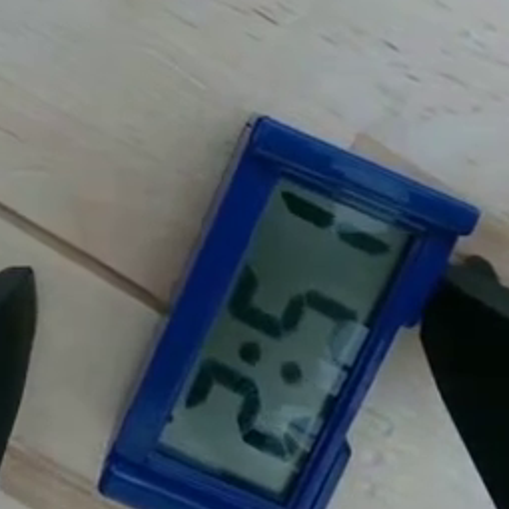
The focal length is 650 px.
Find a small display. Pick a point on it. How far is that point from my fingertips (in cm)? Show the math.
Where the fingertips would meet: at (244, 298), depth ≈ 10.9 cm
Small display: at (286, 340), depth ≈ 10.0 cm
Forward = object depth - fingertip depth = 10.0 - 10.9 = -0.9 cm
Right of the fingertips ≈ 0.6 cm
Down from the fingertips ≈ 0.5 cm
Straight-line distance = √(forward² + right² + down²) = √((-0.9)² + 0.6² + 0.5²) = 1.2 cm
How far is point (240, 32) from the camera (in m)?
0.103
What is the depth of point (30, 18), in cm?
10.4
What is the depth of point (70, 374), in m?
0.112
